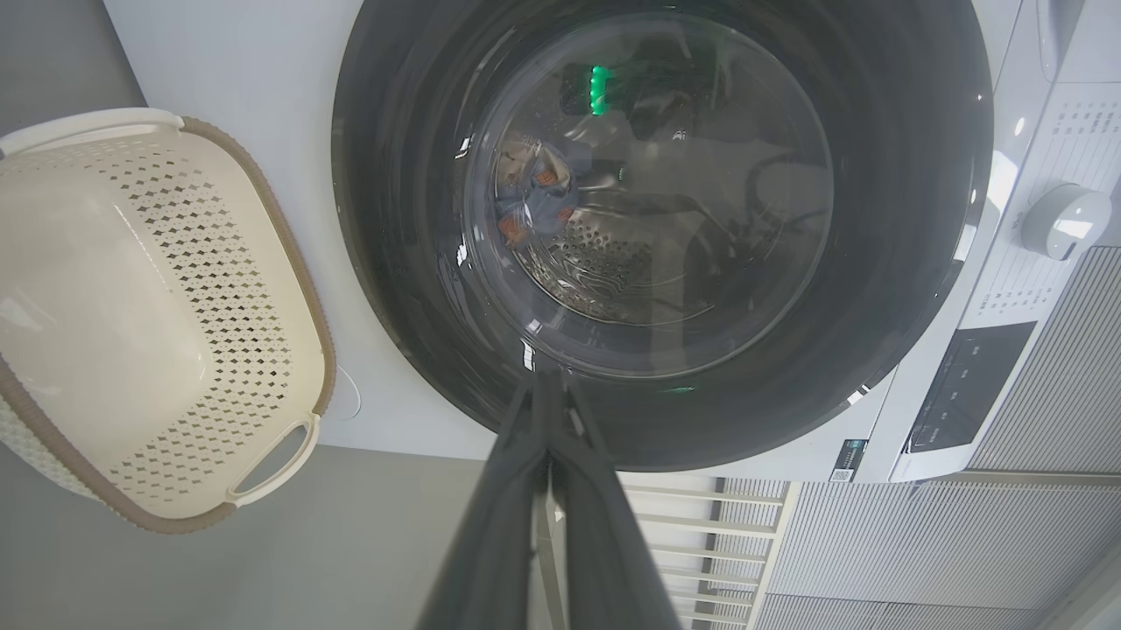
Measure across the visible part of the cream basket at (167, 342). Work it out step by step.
Real size ≈ 29.9 cm
Edges: (167, 113), (167, 532)
Size in the image = 532 − 113 = 419 px
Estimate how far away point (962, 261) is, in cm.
28.5
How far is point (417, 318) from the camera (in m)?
0.383
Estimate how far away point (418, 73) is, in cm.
29.7
